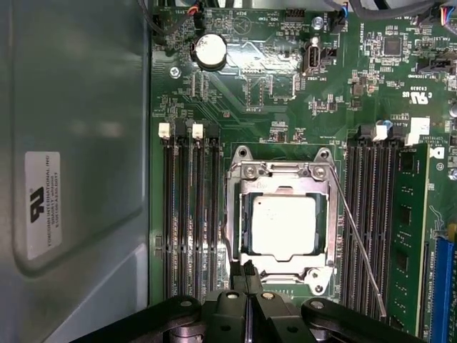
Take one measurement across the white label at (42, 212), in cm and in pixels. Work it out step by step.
Actual size ≈ 3.0 cm
Edge pixels: (41, 151), (44, 252)
Size in the image = √((44 - 41)² + (252 - 151)²) = 101 px
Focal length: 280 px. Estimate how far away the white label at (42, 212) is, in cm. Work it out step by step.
Distance from the camera = focal length × actual size / size in the image = 280 × 3.0 / 101 = 8.3 cm
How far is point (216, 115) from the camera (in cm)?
19.0
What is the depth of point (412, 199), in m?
0.173
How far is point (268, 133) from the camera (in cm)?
19.1
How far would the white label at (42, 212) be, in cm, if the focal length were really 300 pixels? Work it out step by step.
Distance from the camera = focal length × actual size / size in the image = 300 × 3.0 / 101 = 8.9 cm
